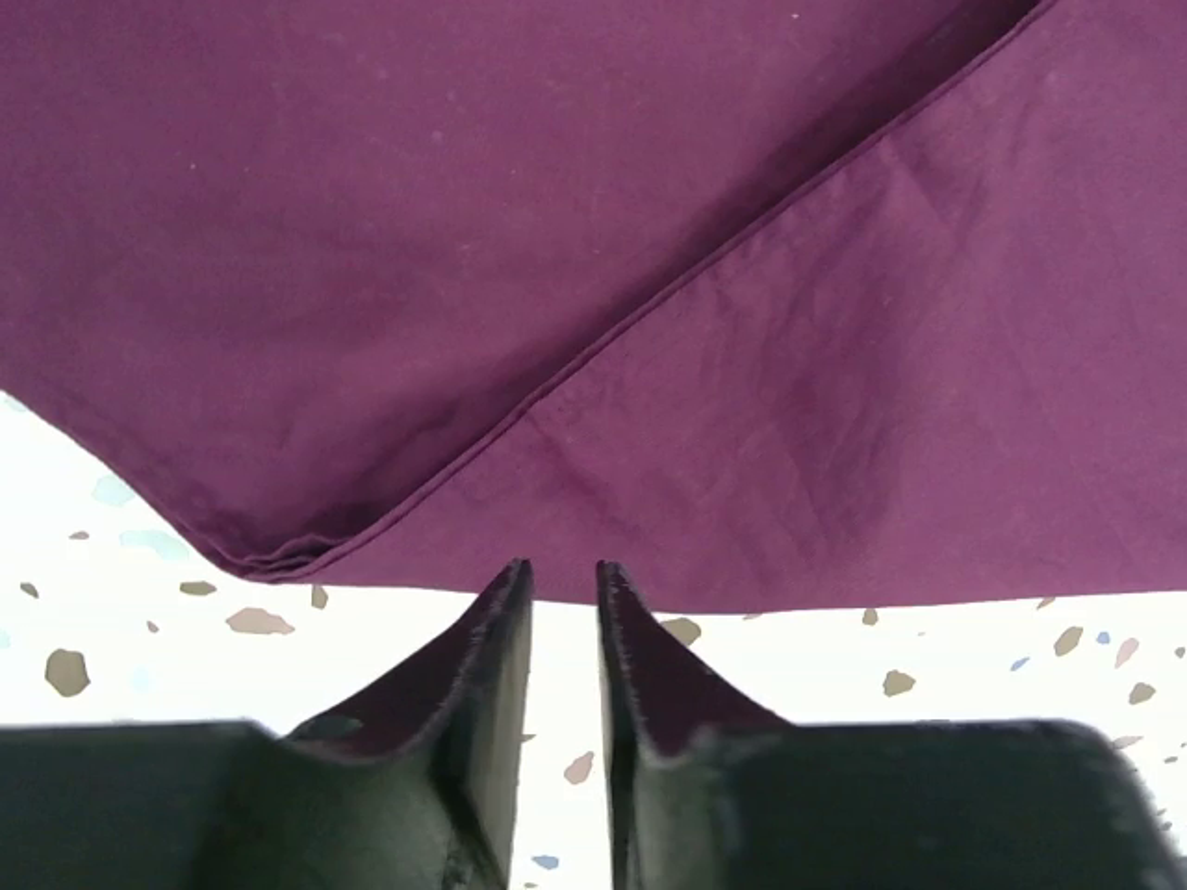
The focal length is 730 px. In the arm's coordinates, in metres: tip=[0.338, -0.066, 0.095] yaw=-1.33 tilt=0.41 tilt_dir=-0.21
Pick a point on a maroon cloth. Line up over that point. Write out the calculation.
Maroon cloth: pixel (776, 305)
Spot straight below the gripper: (526, 413)
Gap right in the image ~ 0.073 m
Gap up in the image ~ 0.033 m
Image right, in the arm's axes = (cos(yaw), sin(yaw)) = (cos(-1.33), sin(-1.33)) = (0.238, -0.971)
Image up, in the arm's axes = (-sin(yaw), cos(yaw)) = (0.971, 0.238)
Move = gap right * image right + gap up * image up = 0.073 * (0.238, -0.971) + 0.033 * (0.971, 0.238) = (0.049, -0.063) m
Target = tip + move = (0.338, -0.066) + (0.049, -0.063) = (0.387, -0.129) m
Distance to move = sqrt(0.049**2 + (-0.063)**2) = 0.080 m
Already lined up (within 0.02 m)? 0.080 >= 0.02, so no
